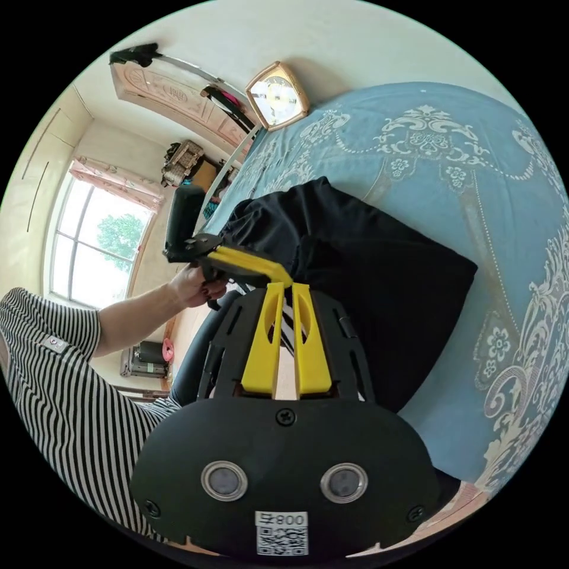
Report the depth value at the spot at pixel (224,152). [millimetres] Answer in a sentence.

Relative to the camera, the spot at pixel (224,152) sits at a depth of 2064 mm.

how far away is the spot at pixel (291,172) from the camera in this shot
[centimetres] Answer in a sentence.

From the viewpoint of this photo, the spot at pixel (291,172) is 63.0 cm away.

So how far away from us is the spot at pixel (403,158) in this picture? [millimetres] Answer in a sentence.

The z-distance from the camera to the spot at pixel (403,158) is 299 mm.

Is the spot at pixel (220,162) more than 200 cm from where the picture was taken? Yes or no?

yes

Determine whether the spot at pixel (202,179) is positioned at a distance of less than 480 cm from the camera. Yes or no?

yes

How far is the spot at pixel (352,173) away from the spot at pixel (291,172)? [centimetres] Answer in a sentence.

The distance from the spot at pixel (352,173) to the spot at pixel (291,172) is 33.0 cm.

